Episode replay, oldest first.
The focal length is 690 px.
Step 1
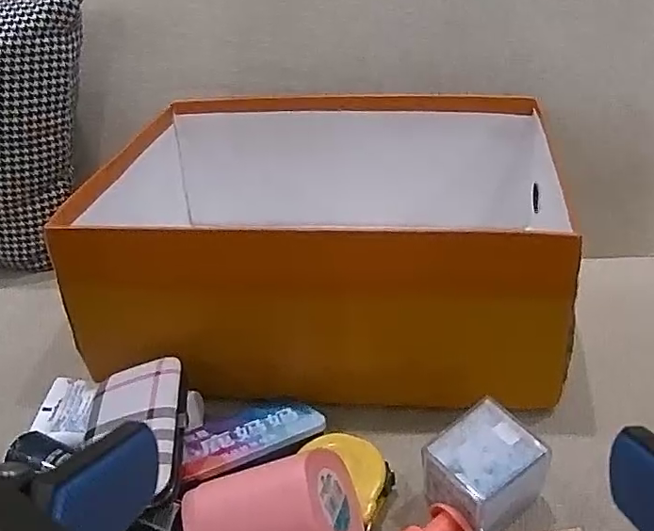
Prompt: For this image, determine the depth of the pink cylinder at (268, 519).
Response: 29.8 centimeters

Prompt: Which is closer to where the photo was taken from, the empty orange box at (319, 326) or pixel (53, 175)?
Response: the empty orange box at (319, 326)

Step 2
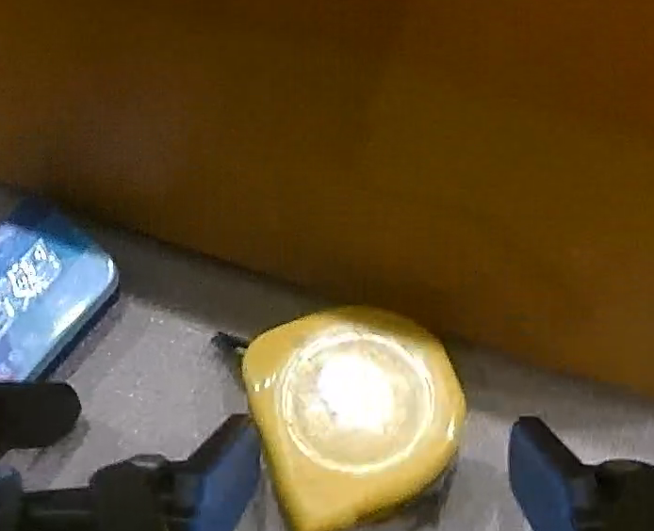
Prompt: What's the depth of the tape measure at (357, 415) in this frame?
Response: 13.2 centimeters

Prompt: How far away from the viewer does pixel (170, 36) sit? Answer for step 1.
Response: 56.0 centimeters

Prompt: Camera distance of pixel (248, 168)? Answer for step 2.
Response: 15.9 centimeters

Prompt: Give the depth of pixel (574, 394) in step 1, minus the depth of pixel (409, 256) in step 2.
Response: 24.6 centimeters

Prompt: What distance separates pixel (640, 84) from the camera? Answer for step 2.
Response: 10.7 centimeters

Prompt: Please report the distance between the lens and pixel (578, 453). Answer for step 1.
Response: 37.1 centimeters

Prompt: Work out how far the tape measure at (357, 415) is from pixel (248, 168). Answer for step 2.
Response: 6.2 centimeters

